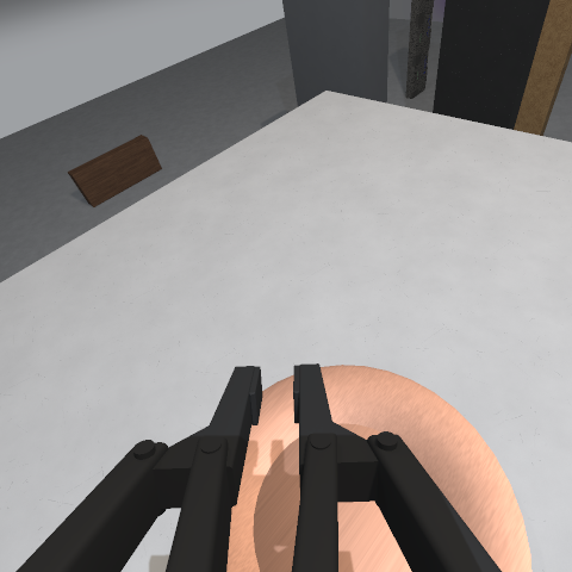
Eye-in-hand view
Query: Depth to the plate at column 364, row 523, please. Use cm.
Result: Somewhere near 30.2 cm.
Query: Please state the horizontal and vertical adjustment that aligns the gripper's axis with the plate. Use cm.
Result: I'd say 5.7 cm right and 21.0 cm down.
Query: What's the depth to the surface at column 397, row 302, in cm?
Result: Around 45.3 cm.
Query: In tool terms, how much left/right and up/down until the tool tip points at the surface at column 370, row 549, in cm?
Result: Move 6.0 cm right and 21.8 cm down.
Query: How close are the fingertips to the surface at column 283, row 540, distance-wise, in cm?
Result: Estimated at 24.9 cm.
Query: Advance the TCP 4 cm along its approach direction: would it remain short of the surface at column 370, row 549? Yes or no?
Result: yes
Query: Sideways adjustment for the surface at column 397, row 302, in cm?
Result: Estimate: 12.4 cm right.
